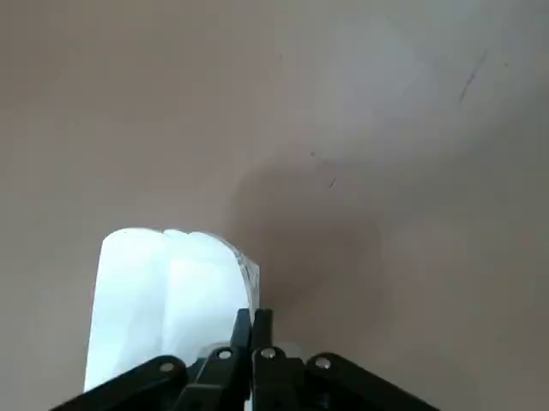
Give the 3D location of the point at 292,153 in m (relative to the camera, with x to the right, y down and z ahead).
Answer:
(0.014, -0.043, 0.270)

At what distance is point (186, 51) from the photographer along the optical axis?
10.72 inches

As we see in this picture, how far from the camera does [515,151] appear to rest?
0.816ft

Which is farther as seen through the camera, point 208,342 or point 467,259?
point 467,259

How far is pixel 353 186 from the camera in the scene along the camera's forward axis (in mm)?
267

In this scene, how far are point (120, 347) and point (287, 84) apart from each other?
0.215 metres

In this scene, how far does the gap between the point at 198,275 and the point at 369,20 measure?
0.225m

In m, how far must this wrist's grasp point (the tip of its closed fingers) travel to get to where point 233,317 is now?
0.027

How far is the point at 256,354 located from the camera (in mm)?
109

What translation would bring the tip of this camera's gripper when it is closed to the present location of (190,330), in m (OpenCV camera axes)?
(-0.038, 0.013, 0.025)

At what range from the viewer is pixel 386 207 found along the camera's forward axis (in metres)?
0.265

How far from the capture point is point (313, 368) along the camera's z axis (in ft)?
0.335

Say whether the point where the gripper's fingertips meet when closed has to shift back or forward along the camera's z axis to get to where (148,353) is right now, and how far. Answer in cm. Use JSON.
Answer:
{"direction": "forward", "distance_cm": 2.1}

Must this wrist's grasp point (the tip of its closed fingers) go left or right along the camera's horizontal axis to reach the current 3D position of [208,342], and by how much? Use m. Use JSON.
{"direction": "left", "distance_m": 0.028}

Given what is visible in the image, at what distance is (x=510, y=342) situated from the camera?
0.264m

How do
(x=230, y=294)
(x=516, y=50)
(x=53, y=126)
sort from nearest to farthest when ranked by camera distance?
(x=230, y=294)
(x=516, y=50)
(x=53, y=126)

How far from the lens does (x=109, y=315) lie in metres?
0.179

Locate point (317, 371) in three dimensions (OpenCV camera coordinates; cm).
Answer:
(1.3, 5.0, 9.9)

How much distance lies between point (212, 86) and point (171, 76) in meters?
0.037

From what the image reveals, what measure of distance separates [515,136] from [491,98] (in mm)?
34

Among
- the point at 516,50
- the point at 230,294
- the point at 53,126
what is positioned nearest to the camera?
the point at 230,294

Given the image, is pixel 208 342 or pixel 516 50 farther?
pixel 516 50

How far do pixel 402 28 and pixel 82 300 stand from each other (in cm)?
36.1

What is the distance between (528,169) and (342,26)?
0.586 ft

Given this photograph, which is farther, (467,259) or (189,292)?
(467,259)

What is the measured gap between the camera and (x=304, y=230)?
275 mm

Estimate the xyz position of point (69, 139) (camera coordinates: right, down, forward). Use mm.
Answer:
(-183, -60, 294)
